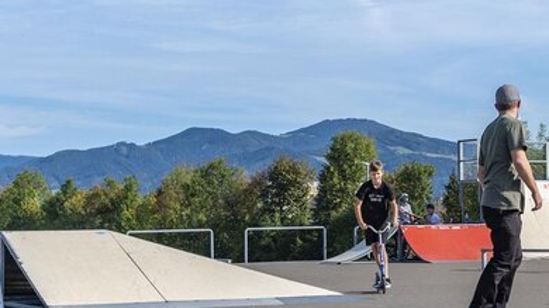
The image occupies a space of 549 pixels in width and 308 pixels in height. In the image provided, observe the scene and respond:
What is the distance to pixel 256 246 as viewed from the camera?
80471 millimetres

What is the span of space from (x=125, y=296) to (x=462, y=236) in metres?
16.1

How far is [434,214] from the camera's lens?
33.2 meters

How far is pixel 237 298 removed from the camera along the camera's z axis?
45.2 feet

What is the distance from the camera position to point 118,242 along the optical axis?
15.5m

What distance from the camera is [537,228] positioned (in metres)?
30.3

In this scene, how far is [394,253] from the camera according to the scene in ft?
98.2

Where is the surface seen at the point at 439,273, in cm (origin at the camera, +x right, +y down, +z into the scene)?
(313, 228, 2145)

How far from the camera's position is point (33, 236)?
15.4 metres

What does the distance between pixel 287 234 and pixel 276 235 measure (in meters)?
3.34

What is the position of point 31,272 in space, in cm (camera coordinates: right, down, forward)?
(-284, 140, 1401)

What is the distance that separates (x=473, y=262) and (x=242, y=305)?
1467 cm

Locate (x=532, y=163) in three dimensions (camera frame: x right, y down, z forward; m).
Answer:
(7.91, 0.32, 34.29)

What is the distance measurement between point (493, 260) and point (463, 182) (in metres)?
27.7

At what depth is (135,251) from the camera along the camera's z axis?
1527cm

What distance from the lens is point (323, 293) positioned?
1435cm
